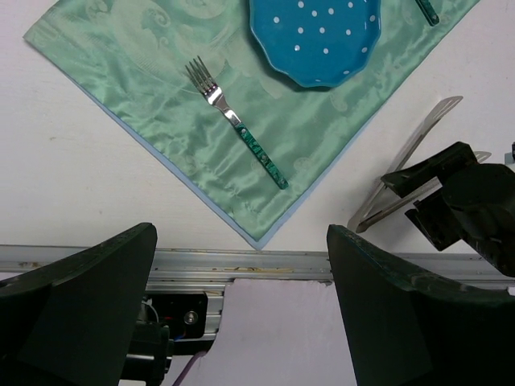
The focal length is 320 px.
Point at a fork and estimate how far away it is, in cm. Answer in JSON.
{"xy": [201, 78], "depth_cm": 40.7}
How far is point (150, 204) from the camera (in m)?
0.418
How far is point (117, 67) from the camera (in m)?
0.379
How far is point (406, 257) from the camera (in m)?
0.553
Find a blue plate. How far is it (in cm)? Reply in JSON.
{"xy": [319, 42], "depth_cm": 43.7}
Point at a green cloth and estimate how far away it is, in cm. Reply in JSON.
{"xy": [125, 50], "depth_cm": 37.8}
